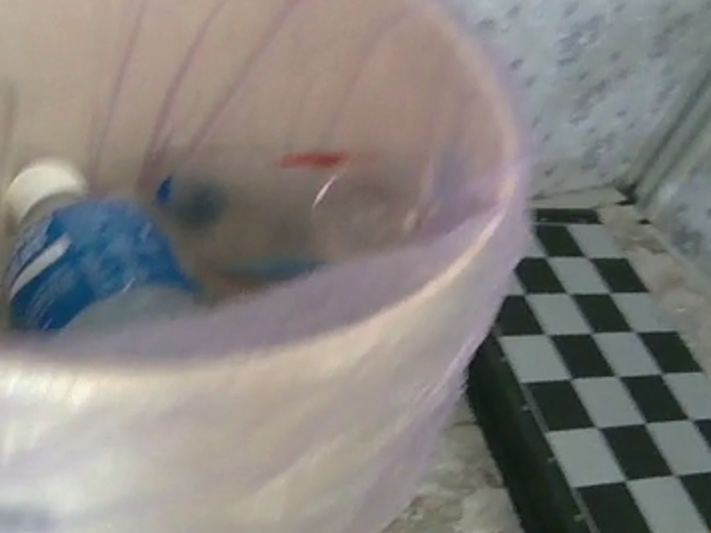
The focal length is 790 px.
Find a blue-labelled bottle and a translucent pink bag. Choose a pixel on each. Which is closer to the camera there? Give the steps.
Blue-labelled bottle: at (97, 265), depth ≈ 26.3 cm
Translucent pink bag: at (225, 449), depth ≈ 17.9 cm
Compare the depths: 17.9 < 26.3
Closer to the camera: translucent pink bag
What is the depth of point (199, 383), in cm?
16.2
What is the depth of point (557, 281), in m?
0.616
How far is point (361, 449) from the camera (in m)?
0.194
